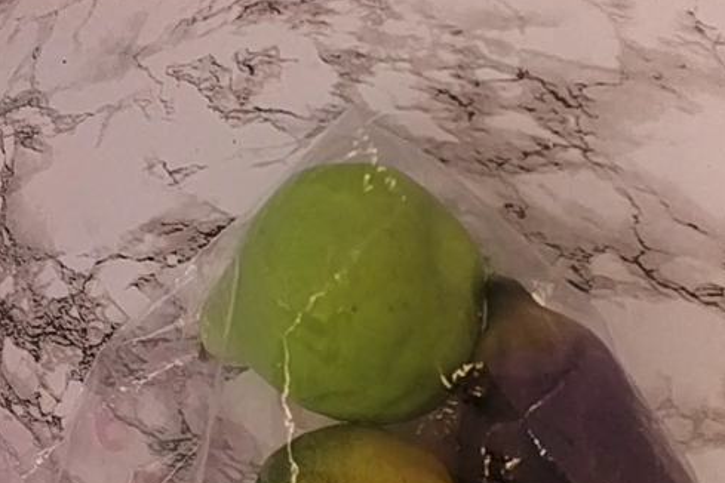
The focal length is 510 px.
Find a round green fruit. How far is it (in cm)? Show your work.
Position in the image: (347, 298)
Endpoints: (296, 401), (419, 186)
Size in pixels = sqrt((419 - 296)**2 + (401 - 186)**2) = 248 px
Physical size ~ 5.9 cm
Distance = focal length * physical size / size in pixels = 510 * 5.9 / 248 = 12.1 cm
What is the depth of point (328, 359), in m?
0.112
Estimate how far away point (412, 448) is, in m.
0.108
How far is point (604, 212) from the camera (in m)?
0.170
